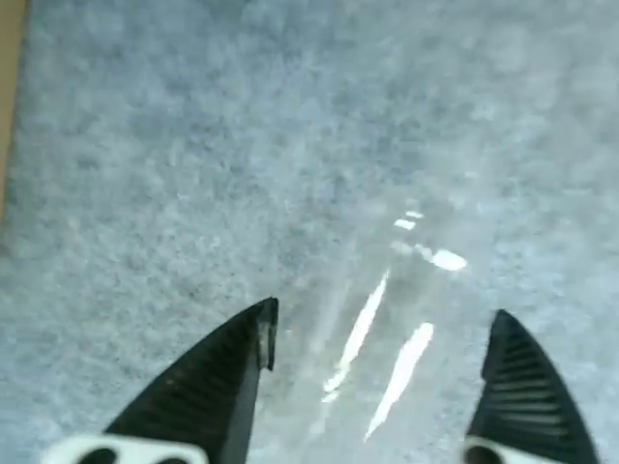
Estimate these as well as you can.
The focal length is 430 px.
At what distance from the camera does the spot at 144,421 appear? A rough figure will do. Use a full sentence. The distance between the lens and the spot at 144,421 is 8 cm.
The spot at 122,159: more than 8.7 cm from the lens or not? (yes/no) yes
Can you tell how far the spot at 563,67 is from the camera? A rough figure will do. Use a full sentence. The photo places the spot at 563,67 at a depth of 12 cm.
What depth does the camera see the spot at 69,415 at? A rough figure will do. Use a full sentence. In camera coordinates, the spot at 69,415 has a depth of 20 cm.
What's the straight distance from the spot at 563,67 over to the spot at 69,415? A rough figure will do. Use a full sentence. The spot at 563,67 and the spot at 69,415 sit about 24 cm from each other.
